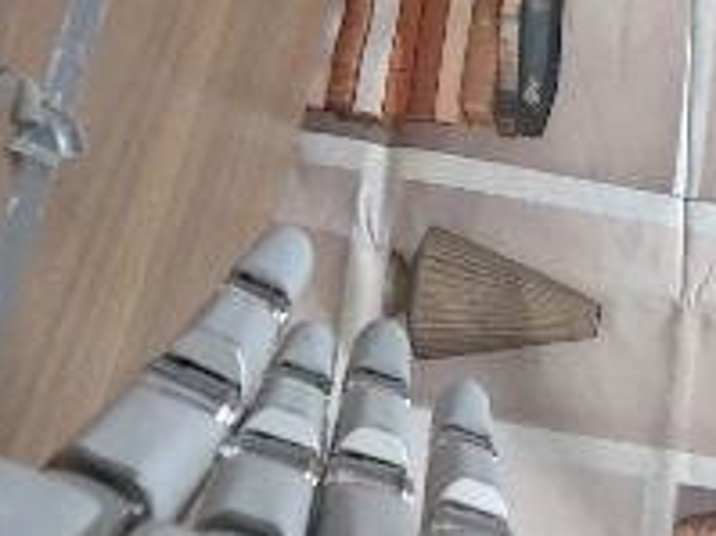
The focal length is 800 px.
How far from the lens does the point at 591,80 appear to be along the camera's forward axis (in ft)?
1.692

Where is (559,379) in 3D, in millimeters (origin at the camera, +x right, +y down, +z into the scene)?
(126, 64, 480)

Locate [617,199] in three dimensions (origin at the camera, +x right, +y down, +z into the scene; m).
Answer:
(0.166, -0.039, 0.499)

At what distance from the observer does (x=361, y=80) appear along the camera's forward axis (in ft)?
1.740

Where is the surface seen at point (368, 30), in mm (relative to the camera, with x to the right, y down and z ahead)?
(11, -136, 537)

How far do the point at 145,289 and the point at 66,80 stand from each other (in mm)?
105

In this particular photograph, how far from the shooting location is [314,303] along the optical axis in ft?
1.651

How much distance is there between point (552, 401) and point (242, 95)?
0.786ft

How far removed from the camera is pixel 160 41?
30.4 cm

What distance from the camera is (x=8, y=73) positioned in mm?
223

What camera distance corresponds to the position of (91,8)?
0.255 metres

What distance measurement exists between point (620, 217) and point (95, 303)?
329mm

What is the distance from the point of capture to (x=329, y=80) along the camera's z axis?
1.748 feet

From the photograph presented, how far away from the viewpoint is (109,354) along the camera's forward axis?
0.313 m

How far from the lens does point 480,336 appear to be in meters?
0.491

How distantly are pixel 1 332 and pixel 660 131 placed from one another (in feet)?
1.337
